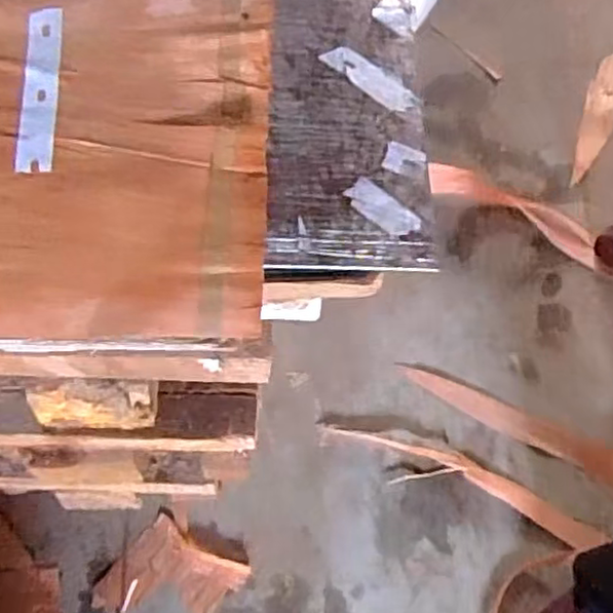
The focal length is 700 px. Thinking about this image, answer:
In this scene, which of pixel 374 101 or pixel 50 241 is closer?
pixel 50 241

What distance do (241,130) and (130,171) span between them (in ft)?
0.14

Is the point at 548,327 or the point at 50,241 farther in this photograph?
the point at 548,327

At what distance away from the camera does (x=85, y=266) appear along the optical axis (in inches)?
9.47

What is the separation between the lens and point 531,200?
1.23 metres

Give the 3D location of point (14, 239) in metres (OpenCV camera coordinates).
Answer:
(-0.104, -0.024, 0.244)

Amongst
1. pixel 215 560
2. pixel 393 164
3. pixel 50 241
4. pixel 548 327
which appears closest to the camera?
pixel 50 241

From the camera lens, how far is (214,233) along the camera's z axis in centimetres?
24.5

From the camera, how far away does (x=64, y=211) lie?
0.25 meters

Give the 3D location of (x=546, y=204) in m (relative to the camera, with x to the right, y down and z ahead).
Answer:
(0.415, -0.177, 1.236)

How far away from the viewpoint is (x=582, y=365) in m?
1.10

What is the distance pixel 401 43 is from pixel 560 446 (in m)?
0.88

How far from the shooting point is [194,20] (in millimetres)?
285

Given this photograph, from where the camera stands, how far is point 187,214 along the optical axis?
0.816ft

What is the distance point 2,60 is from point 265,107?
0.347 ft

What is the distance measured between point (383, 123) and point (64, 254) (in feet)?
0.43

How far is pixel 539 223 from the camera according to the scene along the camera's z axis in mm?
1223

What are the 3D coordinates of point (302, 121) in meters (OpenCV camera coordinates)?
(-0.002, -0.072, 0.272)

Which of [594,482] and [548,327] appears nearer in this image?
[594,482]

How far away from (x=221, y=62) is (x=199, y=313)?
0.11m

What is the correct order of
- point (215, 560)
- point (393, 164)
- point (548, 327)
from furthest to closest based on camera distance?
point (548, 327) → point (215, 560) → point (393, 164)

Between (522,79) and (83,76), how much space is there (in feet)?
4.32

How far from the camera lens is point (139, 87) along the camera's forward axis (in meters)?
0.27
